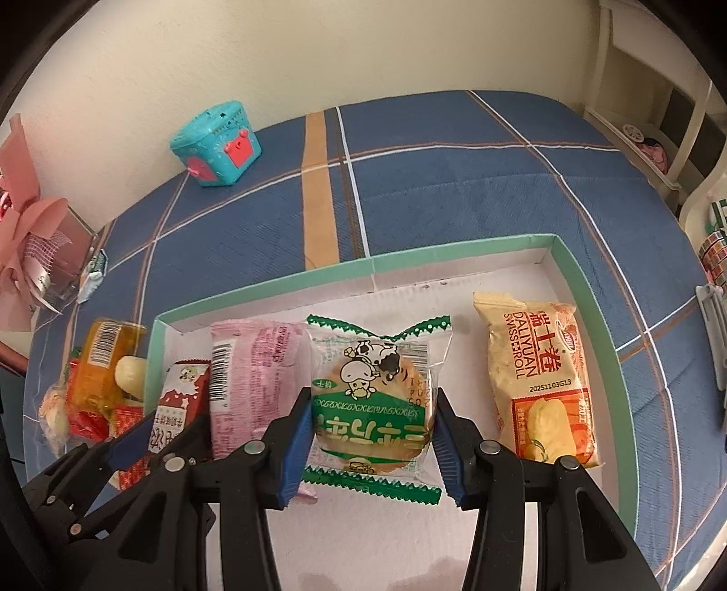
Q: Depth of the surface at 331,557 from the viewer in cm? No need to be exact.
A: 12 centimetres
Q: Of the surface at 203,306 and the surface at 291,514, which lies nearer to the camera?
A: The surface at 291,514
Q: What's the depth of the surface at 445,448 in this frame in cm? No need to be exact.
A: 9 centimetres
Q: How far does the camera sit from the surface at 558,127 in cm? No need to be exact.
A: 24 centimetres
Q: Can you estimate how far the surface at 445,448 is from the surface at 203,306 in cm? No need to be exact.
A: 17 centimetres
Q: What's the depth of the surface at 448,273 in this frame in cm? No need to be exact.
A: 17 centimetres
